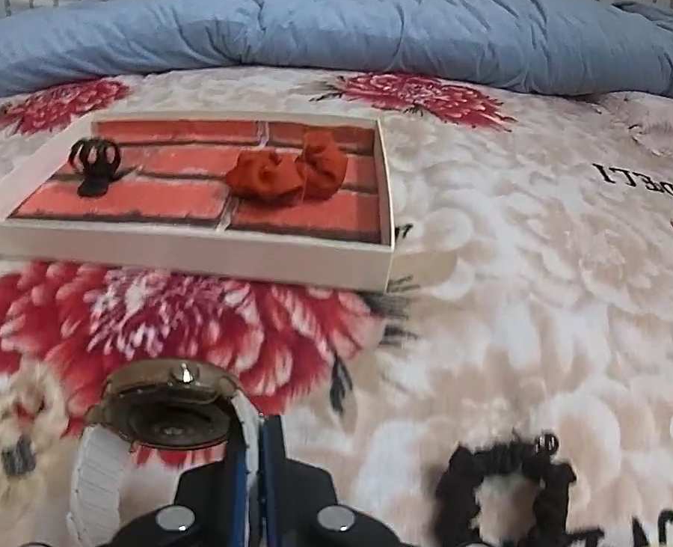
Question: Distance of the red scrunchie located at (289, 173) from the lens?
Answer: The depth is 34.3 cm.

Question: How far from the camera would you say the gold-cased watch located at (169, 416) is?
Answer: 11.5 cm from the camera.

Question: Of the plush blanket located at (513, 281) and the black scrunchie located at (505, 491), which one is farther from the camera?
Answer: My answer is the plush blanket.

Question: What depth does the camera see the shallow white tray located at (176, 251) at?
Answer: About 28.1 cm.

